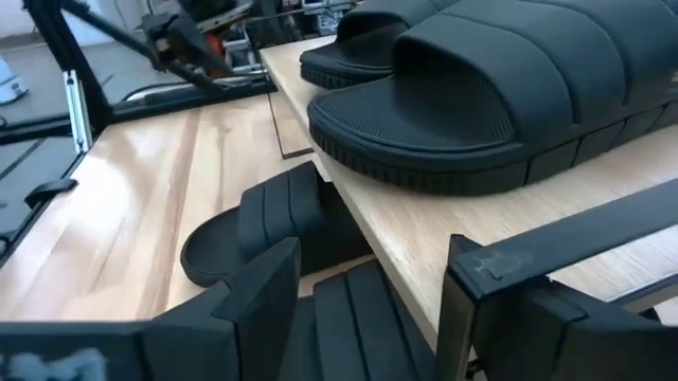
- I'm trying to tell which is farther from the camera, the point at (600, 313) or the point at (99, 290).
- The point at (99, 290) lies farther out.
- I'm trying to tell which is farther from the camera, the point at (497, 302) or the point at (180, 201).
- The point at (180, 201) lies farther out.
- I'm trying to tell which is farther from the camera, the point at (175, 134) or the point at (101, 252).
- The point at (175, 134) lies farther out.
